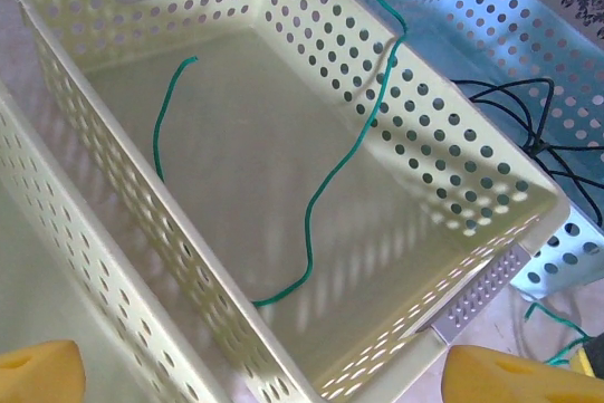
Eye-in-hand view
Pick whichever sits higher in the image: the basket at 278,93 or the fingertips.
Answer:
the basket at 278,93
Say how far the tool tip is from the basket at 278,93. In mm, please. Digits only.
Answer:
294
